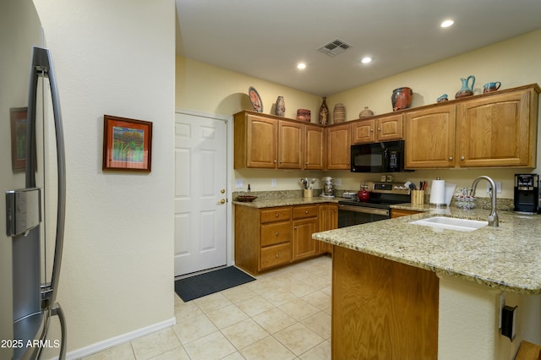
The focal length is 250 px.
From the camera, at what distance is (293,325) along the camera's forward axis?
2.09m

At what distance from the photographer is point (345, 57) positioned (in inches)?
119

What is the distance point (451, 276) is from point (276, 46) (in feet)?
8.86

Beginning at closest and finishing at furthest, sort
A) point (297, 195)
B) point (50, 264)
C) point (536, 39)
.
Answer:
point (50, 264) < point (536, 39) < point (297, 195)

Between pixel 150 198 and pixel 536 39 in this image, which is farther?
pixel 536 39

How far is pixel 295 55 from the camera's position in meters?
3.00

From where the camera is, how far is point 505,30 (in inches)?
97.0

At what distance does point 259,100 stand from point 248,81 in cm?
40

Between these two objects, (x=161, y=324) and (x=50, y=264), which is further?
(x=161, y=324)

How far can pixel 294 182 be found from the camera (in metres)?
4.17

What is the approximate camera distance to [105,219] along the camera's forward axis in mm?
1766

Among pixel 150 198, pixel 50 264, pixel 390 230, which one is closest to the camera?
pixel 50 264

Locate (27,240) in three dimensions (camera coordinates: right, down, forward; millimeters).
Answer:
(-658, 164, 678)

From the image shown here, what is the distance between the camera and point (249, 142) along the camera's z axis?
128 inches

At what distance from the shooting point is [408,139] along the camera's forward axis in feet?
10.3

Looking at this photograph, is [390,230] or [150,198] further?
[150,198]

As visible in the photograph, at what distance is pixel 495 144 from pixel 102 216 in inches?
140

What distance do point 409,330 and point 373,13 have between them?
2.45 metres

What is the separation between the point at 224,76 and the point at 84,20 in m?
1.84

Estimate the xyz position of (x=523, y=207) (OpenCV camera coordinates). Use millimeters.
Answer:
(2424, 263, 2398)

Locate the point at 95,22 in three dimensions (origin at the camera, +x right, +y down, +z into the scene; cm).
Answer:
(-121, -108, 172)

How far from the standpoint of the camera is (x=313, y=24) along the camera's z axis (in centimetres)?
240

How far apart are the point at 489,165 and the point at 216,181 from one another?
3053mm
